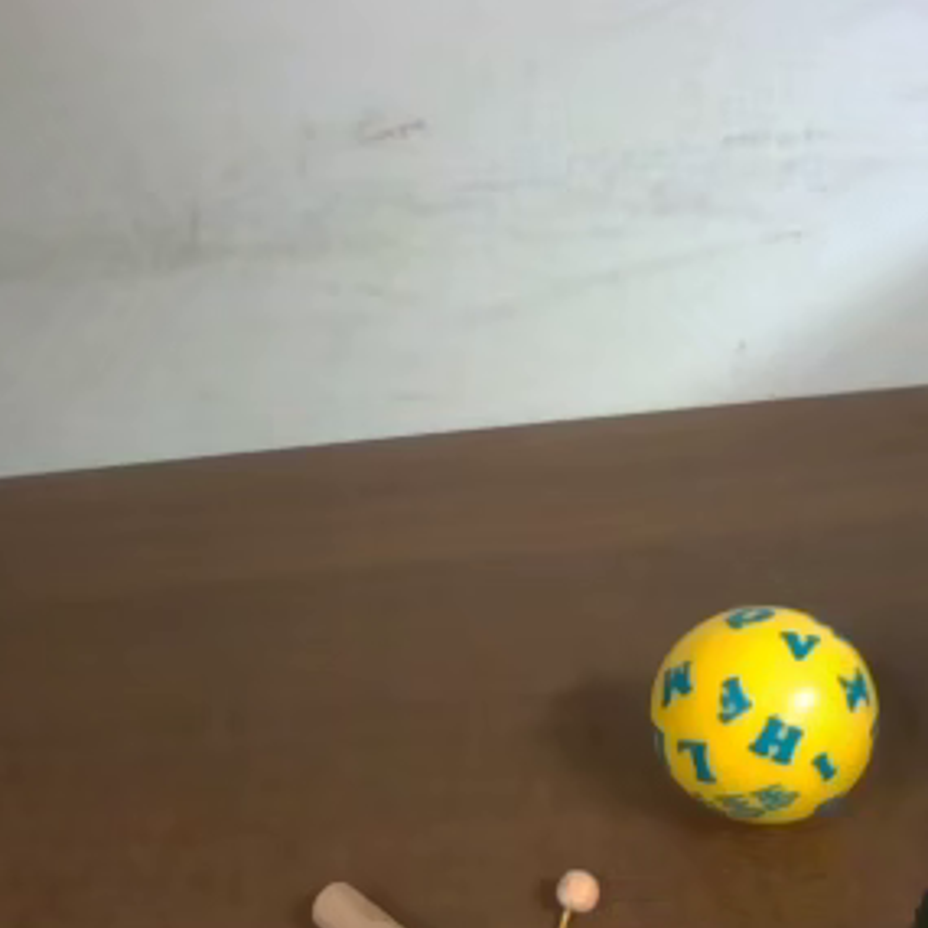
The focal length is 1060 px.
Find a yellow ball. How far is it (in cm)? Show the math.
Position in the image: (760, 704)
Edges: (652, 714), (877, 714)
Span in pixels = 877 - 652 = 225 px
Real span ≈ 6.4 cm
Depth = focal length × real span / span in pixels = 1060 × 6.4 / 225 = 30.2 cm
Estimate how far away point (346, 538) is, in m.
0.521
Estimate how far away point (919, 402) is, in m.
0.581
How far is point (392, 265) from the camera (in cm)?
56.8
